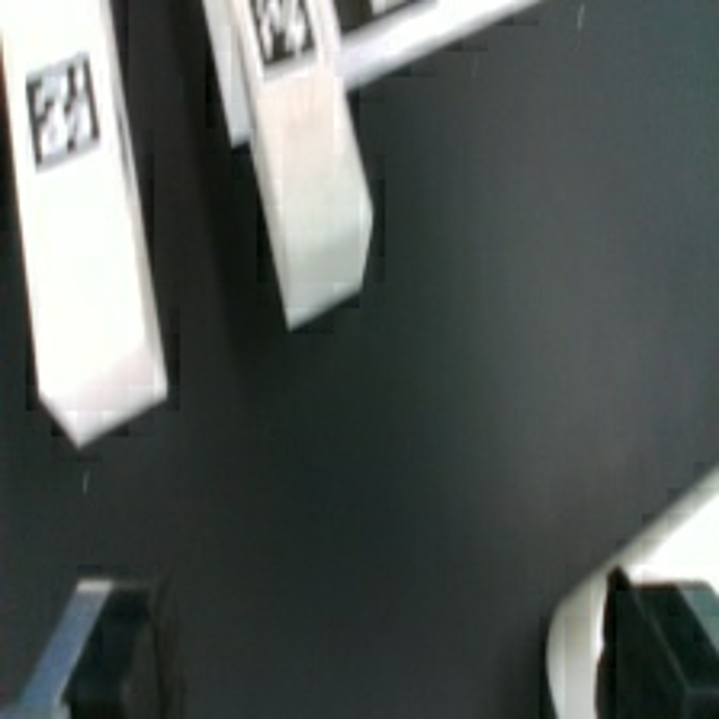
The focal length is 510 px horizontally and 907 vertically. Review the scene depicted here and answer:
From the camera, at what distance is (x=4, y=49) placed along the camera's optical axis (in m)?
0.166

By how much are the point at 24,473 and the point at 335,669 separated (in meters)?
0.111

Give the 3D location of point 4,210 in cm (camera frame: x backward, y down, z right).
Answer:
(-18.4, -2.9, -13.1)

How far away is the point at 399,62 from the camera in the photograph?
214 millimetres

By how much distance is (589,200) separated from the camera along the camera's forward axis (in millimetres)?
213

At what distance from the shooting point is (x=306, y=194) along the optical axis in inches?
6.69

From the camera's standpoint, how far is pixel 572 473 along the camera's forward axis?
0.195 meters

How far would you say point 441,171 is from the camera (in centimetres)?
20.7

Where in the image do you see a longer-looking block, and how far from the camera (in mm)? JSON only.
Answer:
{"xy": [91, 258], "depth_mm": 158}

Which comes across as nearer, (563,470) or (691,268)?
(563,470)

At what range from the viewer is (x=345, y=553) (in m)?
0.178

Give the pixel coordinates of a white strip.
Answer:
(450, 27)

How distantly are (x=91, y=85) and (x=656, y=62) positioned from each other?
0.760 ft

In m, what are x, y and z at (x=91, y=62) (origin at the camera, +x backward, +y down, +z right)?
(-0.169, -0.054, -0.091)

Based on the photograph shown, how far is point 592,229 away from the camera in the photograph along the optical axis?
0.212 meters

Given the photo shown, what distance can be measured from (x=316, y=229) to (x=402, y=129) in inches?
2.30

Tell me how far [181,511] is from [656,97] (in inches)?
8.70

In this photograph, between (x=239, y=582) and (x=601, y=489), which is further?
(x=601, y=489)
